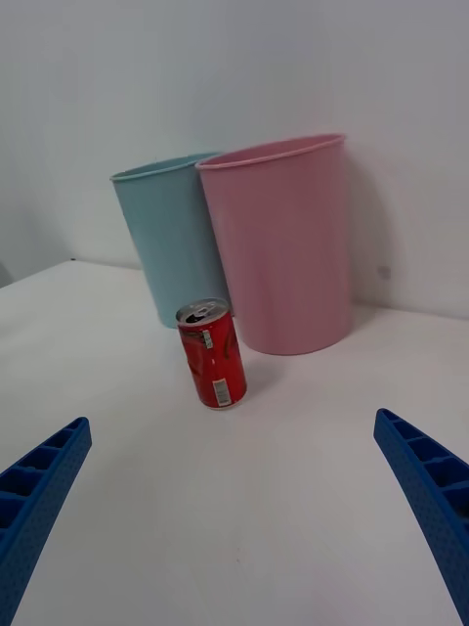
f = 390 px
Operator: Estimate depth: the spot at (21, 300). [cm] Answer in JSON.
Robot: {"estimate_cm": 84.0}
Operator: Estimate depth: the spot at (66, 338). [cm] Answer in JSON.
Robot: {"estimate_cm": 61.6}
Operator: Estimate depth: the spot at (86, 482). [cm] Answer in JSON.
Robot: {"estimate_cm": 34.1}
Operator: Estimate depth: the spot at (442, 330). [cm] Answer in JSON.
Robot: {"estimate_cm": 44.0}
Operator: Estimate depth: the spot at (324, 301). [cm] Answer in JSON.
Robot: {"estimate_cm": 42.8}
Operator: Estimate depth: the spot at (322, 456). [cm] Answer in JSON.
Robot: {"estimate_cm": 31.7}
